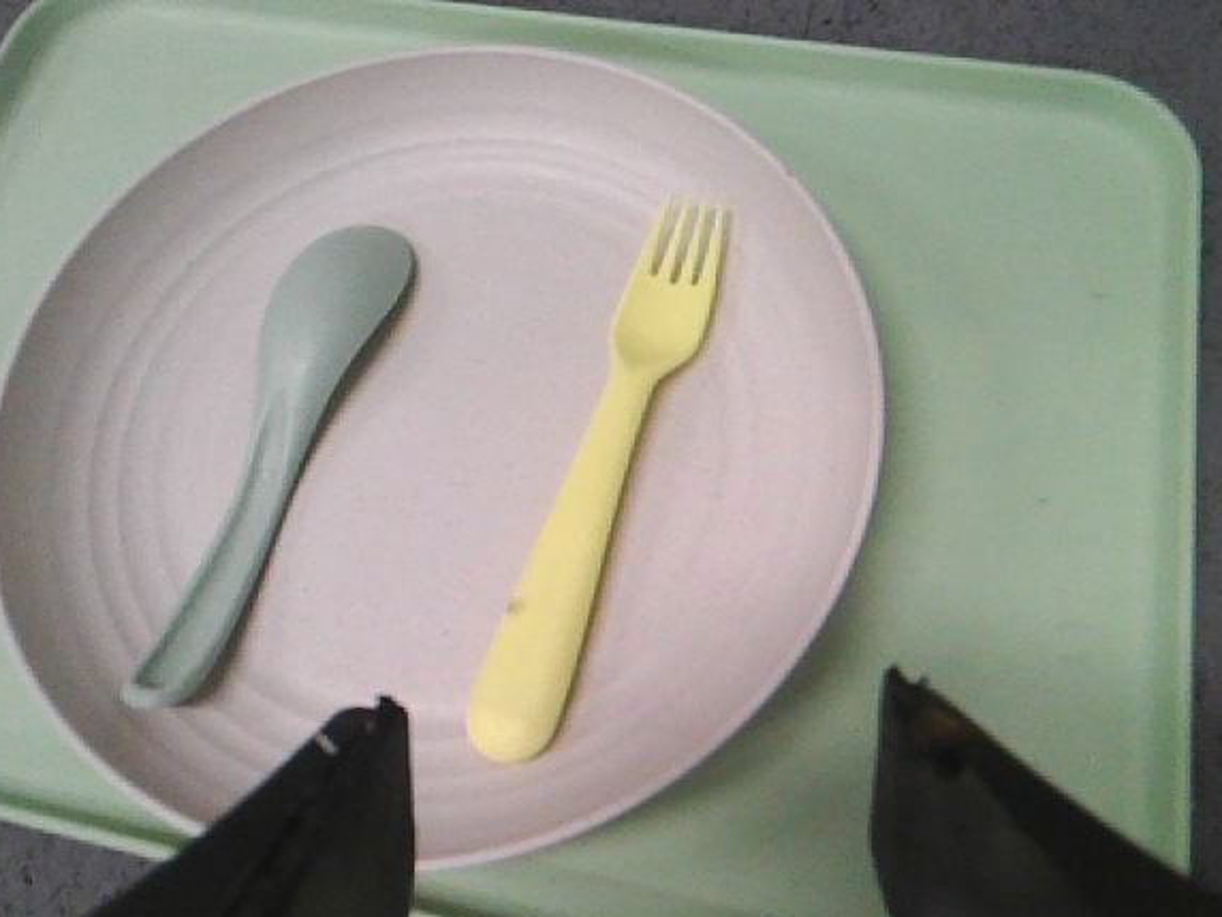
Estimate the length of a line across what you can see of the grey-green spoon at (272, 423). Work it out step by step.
Real span ≈ 14.2 cm
Edges: (130, 705), (372, 228)
Span in pixels = √((372 - 130)² + (705 - 228)²) = 535 px
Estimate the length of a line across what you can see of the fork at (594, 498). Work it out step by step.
Real span ≈ 16.0 cm
Edges: (496, 760), (704, 208)
Span in pixels = √((704 - 496)² + (760 - 208)²) = 590 px
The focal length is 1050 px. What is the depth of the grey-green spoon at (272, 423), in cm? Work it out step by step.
Depth = focal length × real span / span in pixels = 1050 × 14.2 / 535 = 27.9 cm
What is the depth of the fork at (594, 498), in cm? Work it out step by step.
Depth = focal length × real span / span in pixels = 1050 × 16.0 / 590 = 28.5 cm
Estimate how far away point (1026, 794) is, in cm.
8.8
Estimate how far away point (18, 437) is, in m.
0.272
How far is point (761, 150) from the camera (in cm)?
28.4
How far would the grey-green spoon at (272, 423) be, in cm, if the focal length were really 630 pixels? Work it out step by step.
Depth = focal length × real span / span in pixels = 630 × 14.2 / 535 = 16.7 cm
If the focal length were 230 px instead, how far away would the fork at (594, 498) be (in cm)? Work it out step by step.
Depth = focal length × real span / span in pixels = 230 × 16.0 / 590 = 6.2 cm
